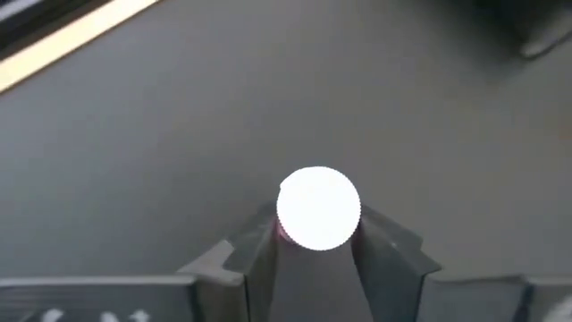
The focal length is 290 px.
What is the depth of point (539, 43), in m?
0.191
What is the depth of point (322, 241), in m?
0.090
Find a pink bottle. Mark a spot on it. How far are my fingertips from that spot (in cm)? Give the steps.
Where the fingertips would meet: pixel (315, 214), depth ≈ 11.0 cm
Pink bottle: pixel (318, 210), depth ≈ 9.3 cm
Forward = object depth − fingertip depth = 9.3 − 11.0 = -1.7 cm
Right of the fingertips ≈ 0.0 cm
Down from the fingertips ≈ -0.4 cm
Straight-line distance = √(forward² + right² + down²) = √((-1.7)² + 0.0² + (-0.4)²) = 1.7 cm
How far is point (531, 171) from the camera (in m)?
0.172
